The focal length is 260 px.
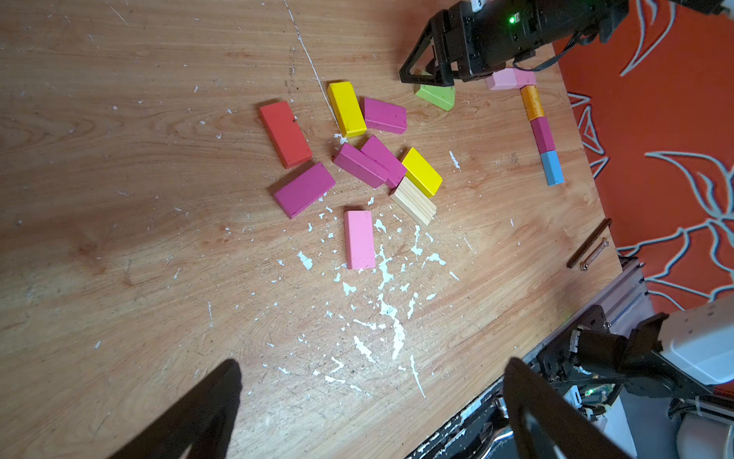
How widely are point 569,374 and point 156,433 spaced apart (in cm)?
52.8

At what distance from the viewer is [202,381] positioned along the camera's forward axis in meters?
0.082

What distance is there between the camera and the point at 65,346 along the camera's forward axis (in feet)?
0.644

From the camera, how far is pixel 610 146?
0.558 m

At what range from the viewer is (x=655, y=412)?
0.530 m

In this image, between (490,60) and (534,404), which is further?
(490,60)

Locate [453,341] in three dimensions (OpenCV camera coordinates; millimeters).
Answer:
(112, 134, 338)

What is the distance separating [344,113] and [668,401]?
2.836 ft

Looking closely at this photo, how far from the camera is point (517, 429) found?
86mm

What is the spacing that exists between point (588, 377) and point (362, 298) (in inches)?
16.00

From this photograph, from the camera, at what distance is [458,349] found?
0.339 meters

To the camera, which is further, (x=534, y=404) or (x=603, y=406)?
(x=603, y=406)

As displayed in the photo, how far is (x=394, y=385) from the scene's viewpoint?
29.7 cm

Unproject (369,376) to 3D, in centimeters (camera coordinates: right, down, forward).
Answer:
(0.4, 14.8, 28.7)

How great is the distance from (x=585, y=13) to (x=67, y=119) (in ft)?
1.470

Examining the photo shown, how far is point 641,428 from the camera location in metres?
0.501

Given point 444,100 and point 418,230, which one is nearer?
point 418,230
